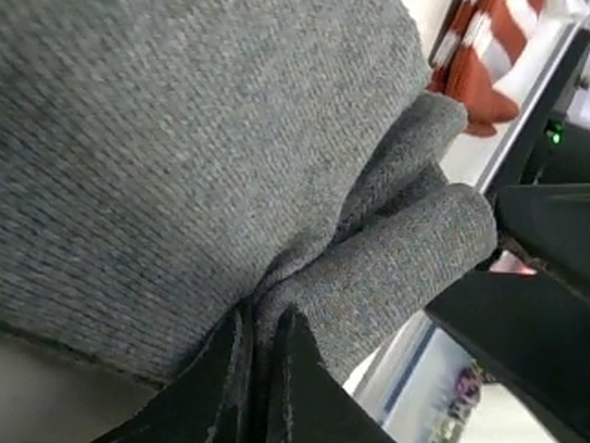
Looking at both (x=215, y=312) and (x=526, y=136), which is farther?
(x=526, y=136)

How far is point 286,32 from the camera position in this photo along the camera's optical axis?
0.377 ft

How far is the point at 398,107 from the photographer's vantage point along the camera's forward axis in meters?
0.155

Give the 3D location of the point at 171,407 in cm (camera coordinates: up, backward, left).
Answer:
(-2.4, -9.2, 1.6)

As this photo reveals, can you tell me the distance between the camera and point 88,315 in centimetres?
10.0

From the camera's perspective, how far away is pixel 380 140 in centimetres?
15.4

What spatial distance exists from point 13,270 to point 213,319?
0.171 ft

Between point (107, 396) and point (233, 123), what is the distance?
0.051 metres

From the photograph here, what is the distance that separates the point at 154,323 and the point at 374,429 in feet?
0.145

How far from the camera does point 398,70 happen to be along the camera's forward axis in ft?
0.497

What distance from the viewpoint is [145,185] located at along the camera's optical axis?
0.318 feet

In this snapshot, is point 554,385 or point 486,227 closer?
point 486,227

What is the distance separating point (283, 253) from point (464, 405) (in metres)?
0.775

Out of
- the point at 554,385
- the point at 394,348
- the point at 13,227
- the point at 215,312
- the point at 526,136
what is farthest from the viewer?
the point at 526,136

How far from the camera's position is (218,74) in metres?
0.103

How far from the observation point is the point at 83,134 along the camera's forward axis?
0.084 meters

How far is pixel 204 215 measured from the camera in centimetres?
11.2

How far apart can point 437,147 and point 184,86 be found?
0.083 metres

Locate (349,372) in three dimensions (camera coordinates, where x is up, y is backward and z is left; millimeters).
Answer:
(-33, -158, -12)

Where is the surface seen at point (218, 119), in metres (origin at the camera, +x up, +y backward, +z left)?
(0.015, -0.107, 0.011)

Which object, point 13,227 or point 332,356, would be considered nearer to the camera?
point 13,227

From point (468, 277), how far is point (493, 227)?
0.050 m

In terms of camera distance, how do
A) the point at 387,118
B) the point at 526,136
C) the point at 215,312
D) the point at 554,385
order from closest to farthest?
the point at 215,312 < the point at 387,118 < the point at 554,385 < the point at 526,136
